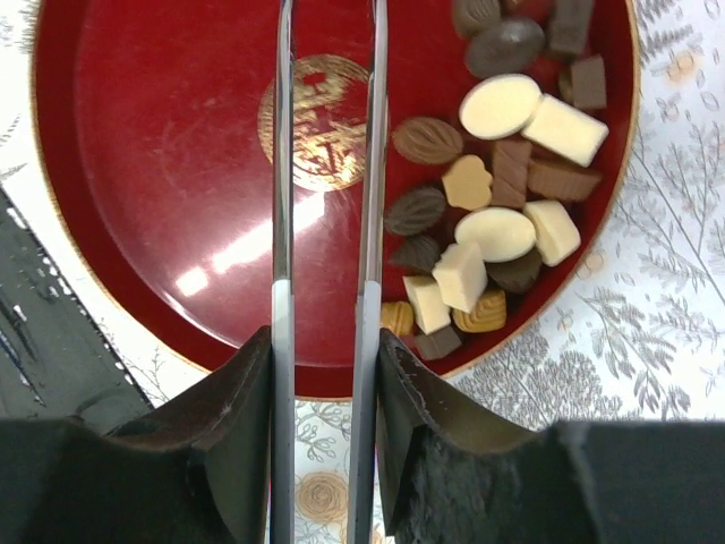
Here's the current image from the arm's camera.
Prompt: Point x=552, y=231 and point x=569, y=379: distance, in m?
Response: 0.101 m or so.

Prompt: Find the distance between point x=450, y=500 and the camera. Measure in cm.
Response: Estimated at 6.1 cm.

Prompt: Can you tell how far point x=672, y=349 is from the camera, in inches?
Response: Its depth is about 11.6 in.

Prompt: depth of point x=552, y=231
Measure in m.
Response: Roughly 0.251 m.

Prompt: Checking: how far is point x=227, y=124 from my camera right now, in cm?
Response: It's 26.5 cm away.

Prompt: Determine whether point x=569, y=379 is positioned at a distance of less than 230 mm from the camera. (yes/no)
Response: No

